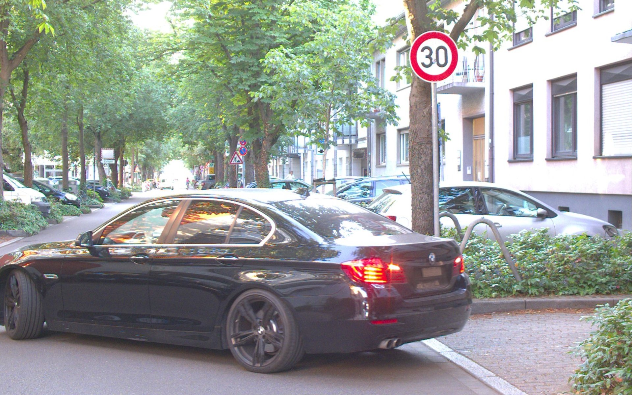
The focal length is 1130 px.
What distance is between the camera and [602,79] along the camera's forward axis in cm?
2429

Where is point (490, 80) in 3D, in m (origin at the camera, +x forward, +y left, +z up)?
(33.13, -5.20, 3.29)

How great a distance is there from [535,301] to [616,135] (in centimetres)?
1237

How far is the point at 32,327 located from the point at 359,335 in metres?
3.58

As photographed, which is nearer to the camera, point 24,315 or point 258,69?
point 24,315

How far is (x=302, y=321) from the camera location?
8.56 meters

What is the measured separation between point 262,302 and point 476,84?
25.0m

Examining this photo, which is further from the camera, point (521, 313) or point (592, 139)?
point (592, 139)

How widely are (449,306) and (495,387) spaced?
764 millimetres

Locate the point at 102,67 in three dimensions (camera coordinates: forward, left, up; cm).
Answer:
(4289, 803, 474)

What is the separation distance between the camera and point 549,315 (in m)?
12.3

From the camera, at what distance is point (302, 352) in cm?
865

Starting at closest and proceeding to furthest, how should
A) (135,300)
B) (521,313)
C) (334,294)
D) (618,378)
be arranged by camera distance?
(618,378) < (334,294) < (135,300) < (521,313)

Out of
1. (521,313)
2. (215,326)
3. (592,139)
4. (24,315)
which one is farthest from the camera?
(592,139)

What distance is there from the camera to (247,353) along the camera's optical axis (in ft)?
29.2

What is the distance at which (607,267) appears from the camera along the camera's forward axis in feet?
44.6

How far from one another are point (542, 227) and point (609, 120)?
911 cm

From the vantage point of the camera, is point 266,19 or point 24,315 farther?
point 266,19

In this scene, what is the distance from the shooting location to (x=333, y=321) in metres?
8.56

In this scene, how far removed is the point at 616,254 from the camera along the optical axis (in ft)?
47.3

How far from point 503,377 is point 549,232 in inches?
294

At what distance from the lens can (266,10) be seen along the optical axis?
35884 mm

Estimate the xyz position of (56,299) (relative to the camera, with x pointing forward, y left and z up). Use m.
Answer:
(10.18, 2.32, -0.95)
